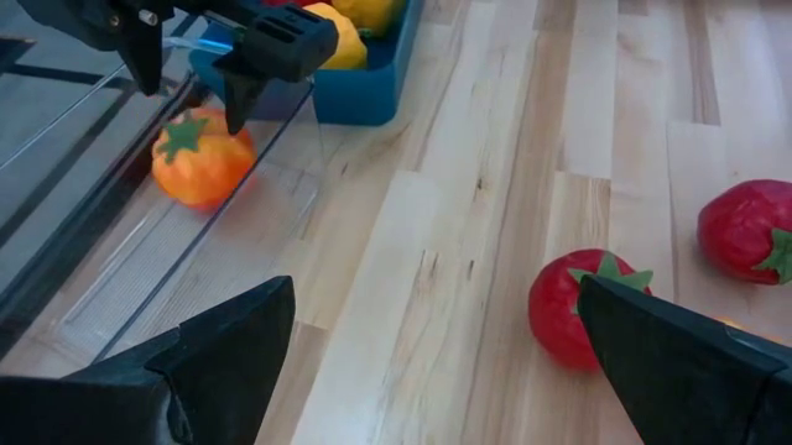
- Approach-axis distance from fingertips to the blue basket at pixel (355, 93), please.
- ~26.2 cm
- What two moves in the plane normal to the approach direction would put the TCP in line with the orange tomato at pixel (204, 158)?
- left 15.3 cm; up 0.3 cm
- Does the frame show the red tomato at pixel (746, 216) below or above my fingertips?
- above
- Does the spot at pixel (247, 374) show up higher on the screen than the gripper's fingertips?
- no
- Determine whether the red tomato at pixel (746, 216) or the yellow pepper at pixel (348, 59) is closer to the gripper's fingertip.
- the red tomato
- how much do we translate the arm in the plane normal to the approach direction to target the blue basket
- left 4.9 cm; up 4.6 cm
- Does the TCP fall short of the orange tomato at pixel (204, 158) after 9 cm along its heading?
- yes
